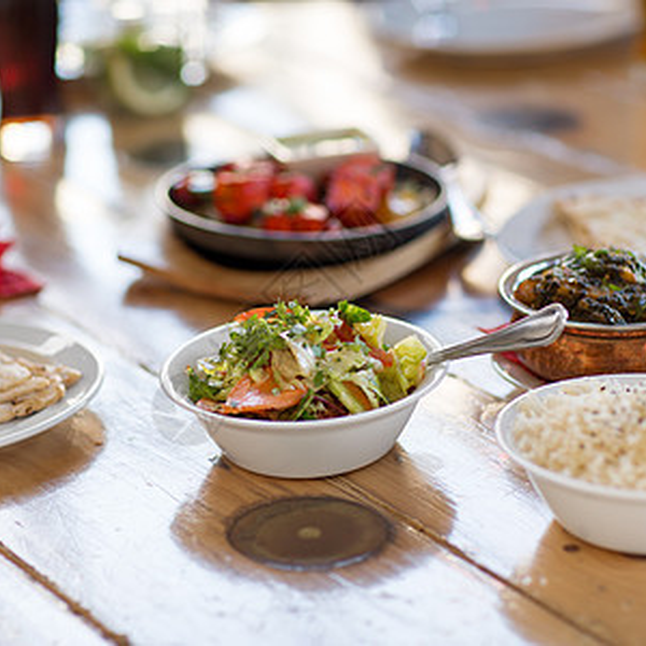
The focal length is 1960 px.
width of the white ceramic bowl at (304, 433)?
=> 13.4 cm.
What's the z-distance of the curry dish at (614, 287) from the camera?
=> 114.0 cm.
